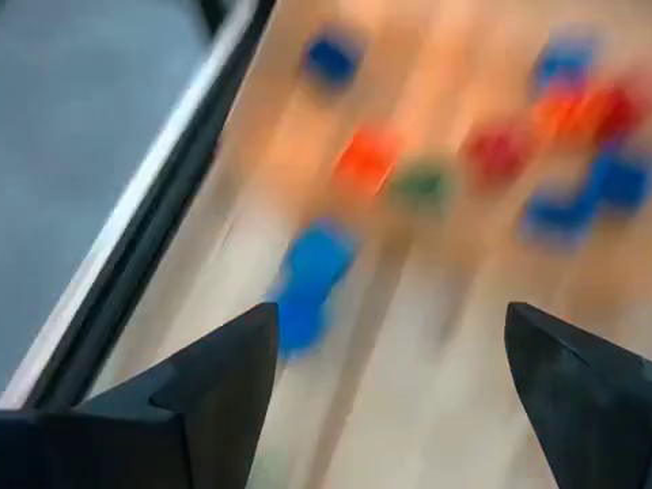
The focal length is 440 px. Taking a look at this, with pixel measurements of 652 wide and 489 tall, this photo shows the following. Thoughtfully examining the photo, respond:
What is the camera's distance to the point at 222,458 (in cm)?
7.3

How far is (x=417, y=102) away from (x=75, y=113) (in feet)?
4.41

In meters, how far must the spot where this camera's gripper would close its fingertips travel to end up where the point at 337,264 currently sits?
0.13

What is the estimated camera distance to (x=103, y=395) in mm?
64

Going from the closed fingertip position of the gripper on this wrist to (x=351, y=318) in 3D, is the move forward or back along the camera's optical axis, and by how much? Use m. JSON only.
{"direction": "forward", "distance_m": 0.152}

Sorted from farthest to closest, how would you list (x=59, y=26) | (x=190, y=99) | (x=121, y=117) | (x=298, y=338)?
(x=59, y=26), (x=121, y=117), (x=190, y=99), (x=298, y=338)

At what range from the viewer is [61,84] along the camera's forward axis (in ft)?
4.52

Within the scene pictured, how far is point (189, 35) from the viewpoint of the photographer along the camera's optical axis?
1.42 meters

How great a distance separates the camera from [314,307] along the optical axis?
9.59 inches

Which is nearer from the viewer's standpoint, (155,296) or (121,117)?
(155,296)

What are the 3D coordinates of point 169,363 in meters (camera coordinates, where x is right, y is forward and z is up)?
(-0.026, 0.074, -0.020)

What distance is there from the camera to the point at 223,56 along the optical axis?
30.8 centimetres

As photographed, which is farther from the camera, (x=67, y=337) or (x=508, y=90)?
(x=508, y=90)

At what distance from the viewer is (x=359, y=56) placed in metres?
0.32

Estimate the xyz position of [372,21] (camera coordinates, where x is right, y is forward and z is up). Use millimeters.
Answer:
(35, 329, 167)

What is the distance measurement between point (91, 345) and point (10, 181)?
4.278 ft

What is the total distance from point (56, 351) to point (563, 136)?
32.7cm

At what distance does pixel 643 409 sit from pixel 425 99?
0.28 metres

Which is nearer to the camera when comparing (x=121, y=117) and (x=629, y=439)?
(x=629, y=439)

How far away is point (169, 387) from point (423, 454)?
209mm

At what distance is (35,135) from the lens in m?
1.33

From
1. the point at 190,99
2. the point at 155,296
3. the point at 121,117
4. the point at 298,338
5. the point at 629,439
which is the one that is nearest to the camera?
the point at 629,439

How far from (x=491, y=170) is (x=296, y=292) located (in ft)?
0.50

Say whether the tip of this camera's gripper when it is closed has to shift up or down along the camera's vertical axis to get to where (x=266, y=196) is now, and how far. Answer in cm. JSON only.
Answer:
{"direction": "up", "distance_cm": 5.1}

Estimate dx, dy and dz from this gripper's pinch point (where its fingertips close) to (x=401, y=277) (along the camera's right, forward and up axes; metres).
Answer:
(0.029, 0.159, 0.000)

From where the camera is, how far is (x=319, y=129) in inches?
11.86

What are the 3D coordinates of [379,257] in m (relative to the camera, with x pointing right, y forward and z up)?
(0.034, 0.272, -0.008)
